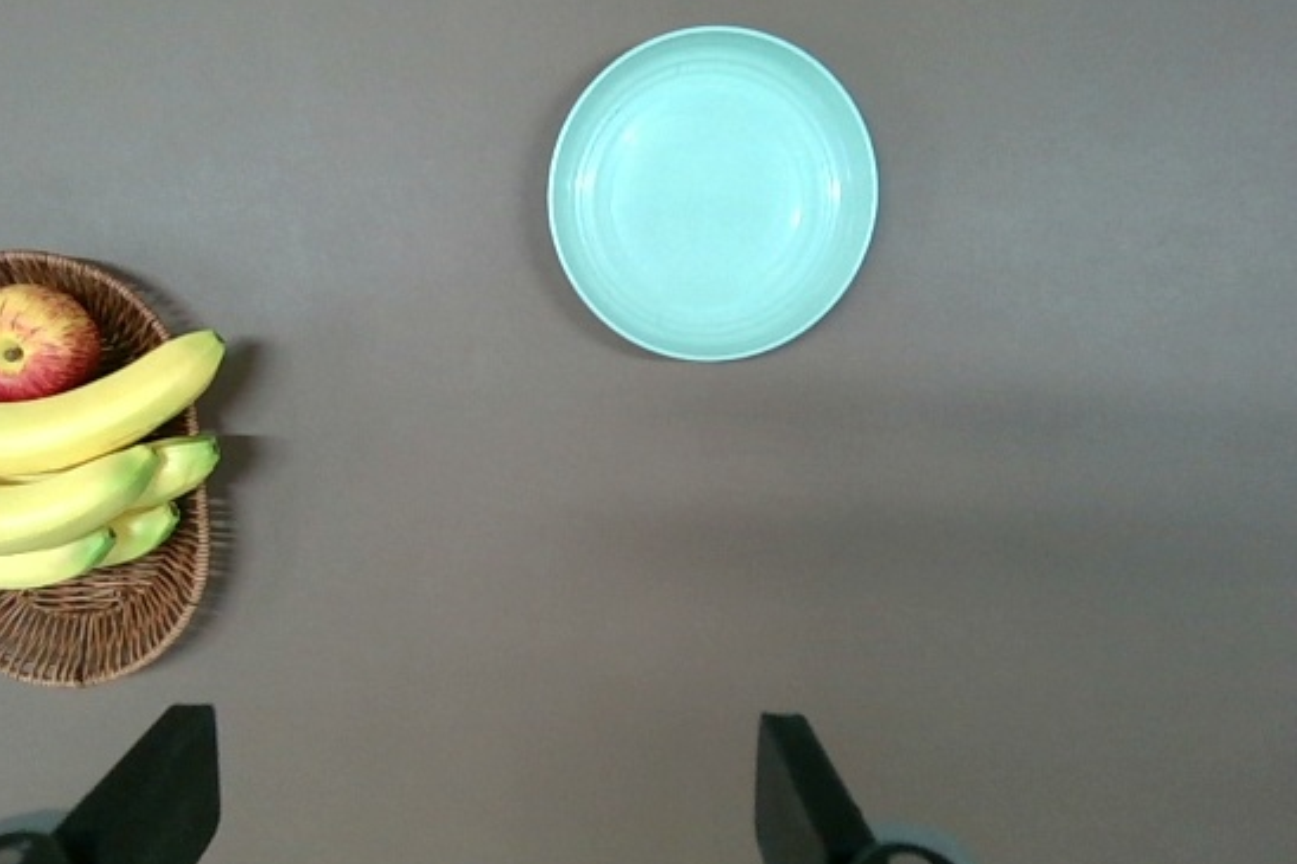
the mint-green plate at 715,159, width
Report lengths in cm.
Looks like 19.7 cm.
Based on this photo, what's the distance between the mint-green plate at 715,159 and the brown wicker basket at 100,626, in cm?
Approximately 50.1 cm.
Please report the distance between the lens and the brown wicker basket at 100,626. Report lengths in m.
Depth: 0.605 m.
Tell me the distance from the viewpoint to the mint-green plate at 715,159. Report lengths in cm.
Maybe 57.0 cm.
